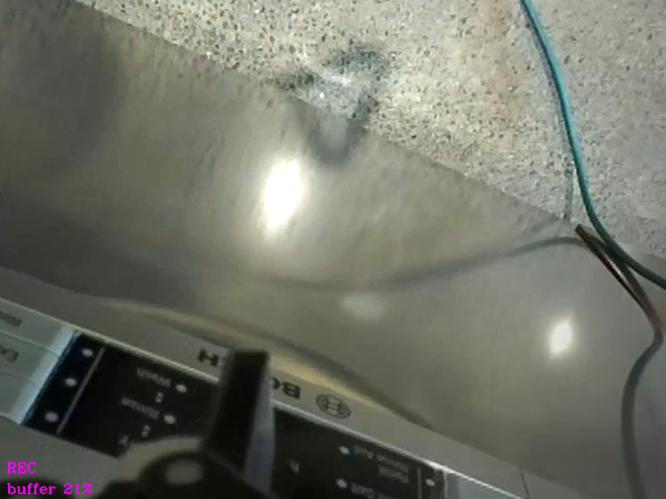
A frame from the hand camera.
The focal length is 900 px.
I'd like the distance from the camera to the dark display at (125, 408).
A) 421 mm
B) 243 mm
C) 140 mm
B
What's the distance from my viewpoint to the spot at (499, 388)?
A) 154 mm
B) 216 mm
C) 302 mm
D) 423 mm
D
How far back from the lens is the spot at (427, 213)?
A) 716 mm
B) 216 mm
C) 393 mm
A
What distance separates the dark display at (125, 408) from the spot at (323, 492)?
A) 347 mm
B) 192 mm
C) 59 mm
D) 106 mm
C
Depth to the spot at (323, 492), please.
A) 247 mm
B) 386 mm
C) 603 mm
A
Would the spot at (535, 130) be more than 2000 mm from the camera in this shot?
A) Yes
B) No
B
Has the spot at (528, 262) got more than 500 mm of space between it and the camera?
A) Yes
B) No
A
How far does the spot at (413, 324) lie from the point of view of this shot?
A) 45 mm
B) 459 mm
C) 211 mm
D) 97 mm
B
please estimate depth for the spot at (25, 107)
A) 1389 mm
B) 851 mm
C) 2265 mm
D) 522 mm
D
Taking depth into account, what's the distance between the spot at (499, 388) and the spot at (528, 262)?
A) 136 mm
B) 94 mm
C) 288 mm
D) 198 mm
C
